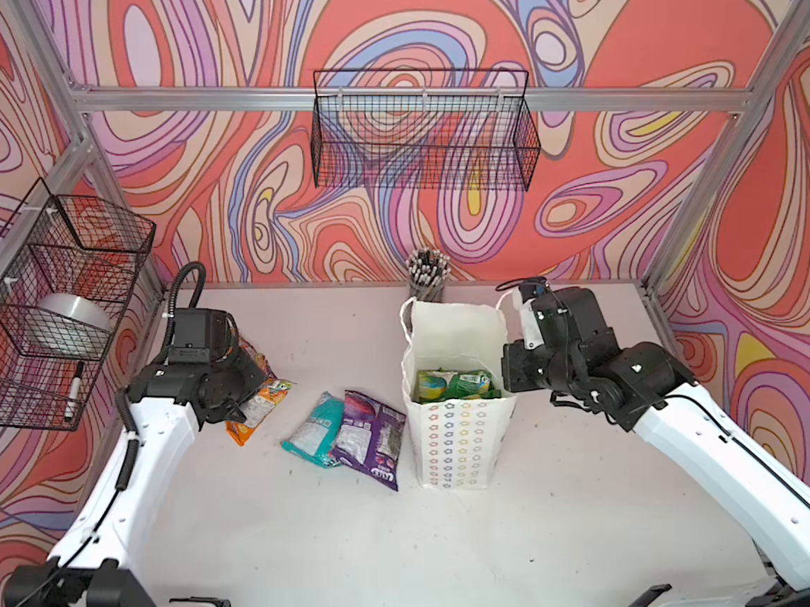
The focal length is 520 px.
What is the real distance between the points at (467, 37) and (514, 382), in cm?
60.6
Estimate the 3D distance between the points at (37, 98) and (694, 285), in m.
1.310
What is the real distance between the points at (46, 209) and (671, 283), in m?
1.275
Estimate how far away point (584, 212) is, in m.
1.146
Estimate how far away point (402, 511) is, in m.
0.900
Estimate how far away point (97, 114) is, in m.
0.947
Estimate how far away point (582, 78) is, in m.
0.931
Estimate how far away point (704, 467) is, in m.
0.470
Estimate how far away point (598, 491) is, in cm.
92.2
